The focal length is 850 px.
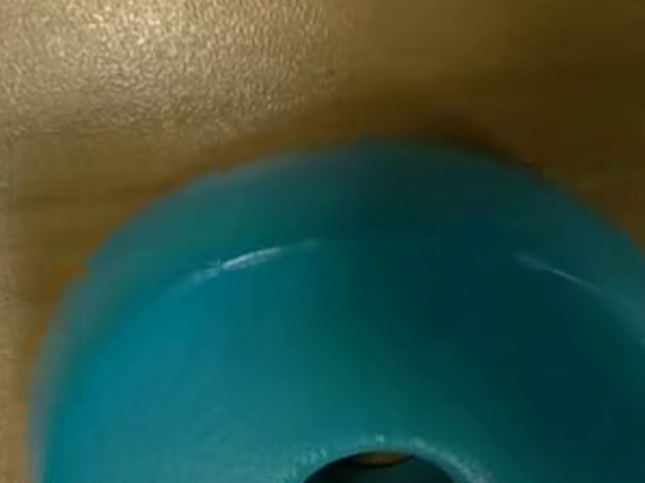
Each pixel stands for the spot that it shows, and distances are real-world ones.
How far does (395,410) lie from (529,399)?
11 millimetres

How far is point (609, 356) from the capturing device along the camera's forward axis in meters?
0.065

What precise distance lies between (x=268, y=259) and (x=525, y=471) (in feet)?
0.092

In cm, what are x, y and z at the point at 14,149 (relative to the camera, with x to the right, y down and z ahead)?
(-2.9, -0.9, 7.9)

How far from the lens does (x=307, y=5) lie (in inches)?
2.88

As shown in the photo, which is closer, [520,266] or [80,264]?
[520,266]

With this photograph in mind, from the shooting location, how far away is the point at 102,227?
3.25 inches

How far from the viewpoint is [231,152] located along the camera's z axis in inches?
3.12

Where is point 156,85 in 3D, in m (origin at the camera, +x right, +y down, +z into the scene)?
(-0.015, -0.014, 0.077)

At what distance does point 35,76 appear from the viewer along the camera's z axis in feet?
0.251

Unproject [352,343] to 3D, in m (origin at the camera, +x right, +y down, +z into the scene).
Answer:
(0.002, 0.008, 0.065)

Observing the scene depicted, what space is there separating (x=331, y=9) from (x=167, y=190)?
0.023m

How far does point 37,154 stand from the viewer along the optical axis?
0.080 meters

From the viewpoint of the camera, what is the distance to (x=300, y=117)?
3.06 inches

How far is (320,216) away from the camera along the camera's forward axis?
0.064m

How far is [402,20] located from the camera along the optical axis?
0.074 meters

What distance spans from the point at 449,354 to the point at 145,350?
0.92 inches

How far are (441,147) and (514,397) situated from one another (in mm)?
24
